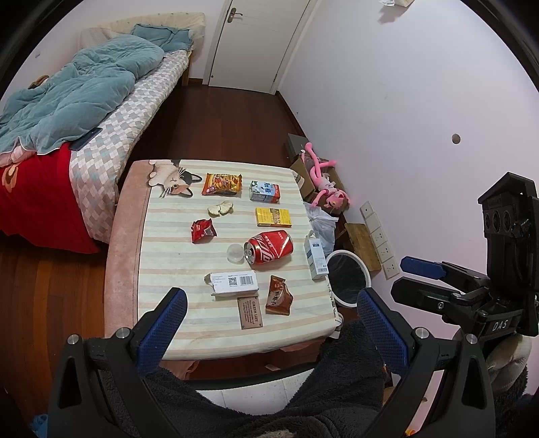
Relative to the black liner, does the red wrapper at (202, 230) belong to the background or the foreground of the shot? the foreground
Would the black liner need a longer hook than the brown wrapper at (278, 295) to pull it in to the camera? yes
